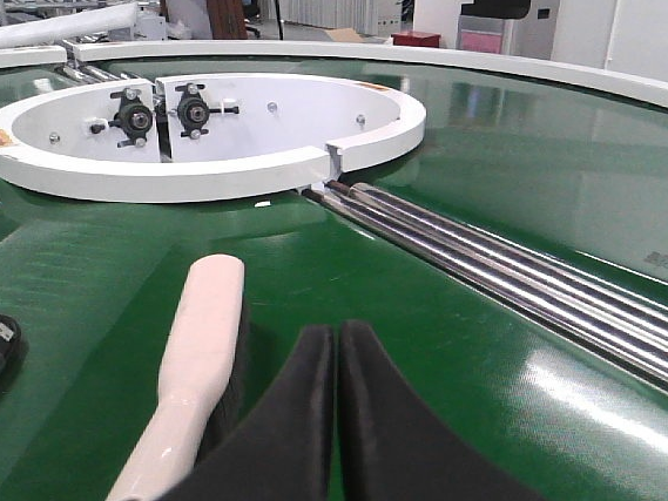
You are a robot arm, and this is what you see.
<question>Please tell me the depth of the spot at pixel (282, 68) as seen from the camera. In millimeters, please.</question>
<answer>Approximately 1473 millimetres</answer>
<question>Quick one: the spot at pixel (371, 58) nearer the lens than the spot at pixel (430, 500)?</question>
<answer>No</answer>
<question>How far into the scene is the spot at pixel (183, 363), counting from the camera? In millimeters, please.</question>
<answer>Approximately 299 millimetres</answer>
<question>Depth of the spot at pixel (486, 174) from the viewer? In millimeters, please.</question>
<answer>Approximately 747 millimetres</answer>
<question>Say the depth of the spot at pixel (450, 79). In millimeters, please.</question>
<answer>Approximately 1345 millimetres</answer>
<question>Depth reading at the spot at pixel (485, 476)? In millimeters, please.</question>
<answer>Approximately 68 millimetres</answer>
